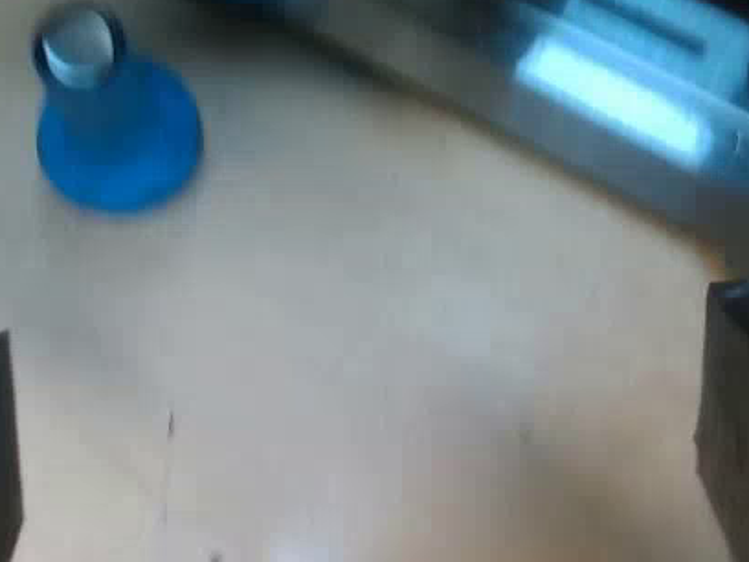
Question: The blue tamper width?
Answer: about 0.047 meters

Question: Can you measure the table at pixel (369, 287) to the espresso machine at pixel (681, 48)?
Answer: about 0.114 meters

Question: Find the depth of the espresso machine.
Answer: about 0.305 meters

